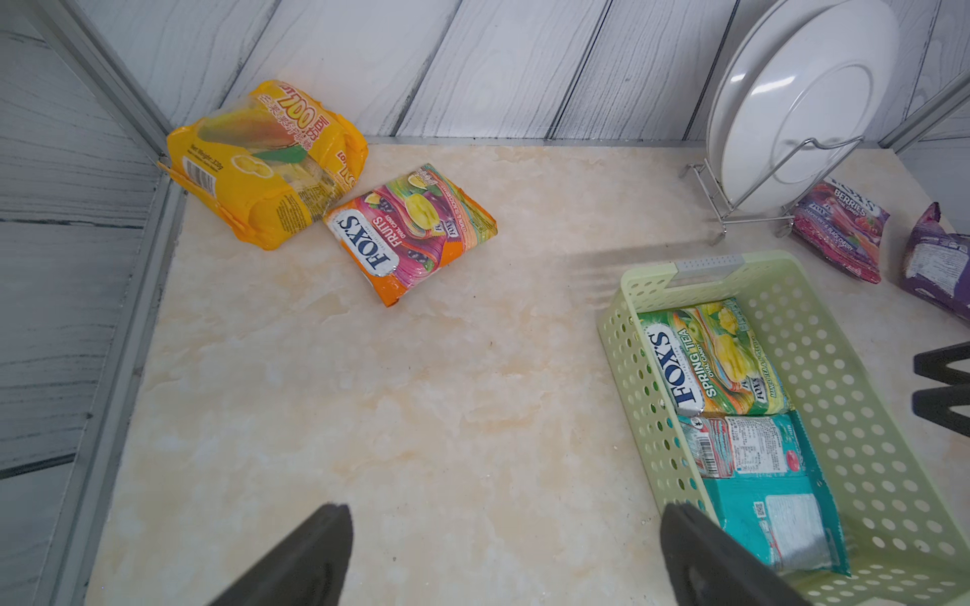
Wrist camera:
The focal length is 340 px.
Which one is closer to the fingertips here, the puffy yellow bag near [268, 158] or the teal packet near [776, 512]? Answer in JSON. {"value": "teal packet"}
